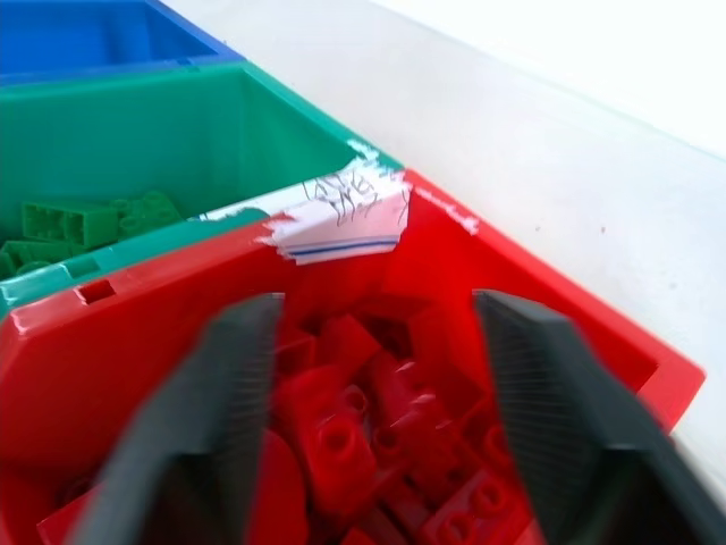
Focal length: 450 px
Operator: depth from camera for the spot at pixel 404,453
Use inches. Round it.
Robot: 6 in
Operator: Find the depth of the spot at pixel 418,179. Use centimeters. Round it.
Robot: 18 cm
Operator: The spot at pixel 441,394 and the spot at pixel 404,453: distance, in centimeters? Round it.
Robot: 3 cm
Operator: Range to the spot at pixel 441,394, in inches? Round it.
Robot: 7 in
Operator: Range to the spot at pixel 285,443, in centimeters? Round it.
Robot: 13 cm
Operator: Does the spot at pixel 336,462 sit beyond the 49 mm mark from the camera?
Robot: yep
